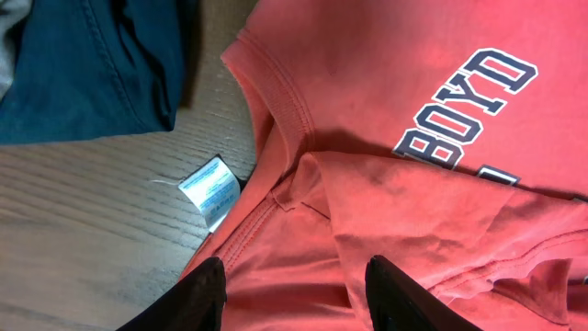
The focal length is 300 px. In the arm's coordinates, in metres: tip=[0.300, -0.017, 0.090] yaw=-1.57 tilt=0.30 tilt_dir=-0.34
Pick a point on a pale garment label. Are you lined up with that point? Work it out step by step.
Pale garment label: at (211, 188)
Where the gripper would land: (280, 198)
Error right in the image: about -0.043 m
Error up in the image: about 0.002 m
Image right, in the arm's axes = (cos(yaw), sin(yaw)) = (cos(-1.57), sin(-1.57)) = (0.001, -1.000)
Image up, in the arm's axes = (-sin(yaw), cos(yaw)) = (1.000, 0.001)
Move = error right * image right + error up * image up = -0.043 * (0.001, -1.000) + 0.002 * (1.000, 0.001) = (0.002, 0.043) m
Goal = tip + move = (0.300, -0.017) + (0.002, 0.043) = (0.302, 0.026) m
Length of the move = sqrt(0.002^2 + 0.043^2) = 0.043 m
Lined up (within 0.02 m)? 0.043 >= 0.02, so no
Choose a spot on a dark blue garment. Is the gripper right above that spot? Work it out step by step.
Dark blue garment: at (96, 87)
Where the gripper would land: (280, 198)
Error right in the image: about -0.087 m
Error up in the image: about 0.060 m
Image right, in the arm's axes = (cos(yaw), sin(yaw)) = (cos(-1.57), sin(-1.57)) = (0.001, -1.000)
Image up, in the arm's axes = (-sin(yaw), cos(yaw)) = (1.000, 0.001)
Move = error right * image right + error up * image up = -0.087 * (0.001, -1.000) + 0.060 * (1.000, 0.001) = (0.060, 0.087) m
Goal = tip + move = (0.300, -0.017) + (0.060, 0.087) = (0.360, 0.070) m
Length of the move = sqrt(0.060^2 + 0.087^2) = 0.106 m
Lined up (within 0.02 m)? 0.106 >= 0.02, so no
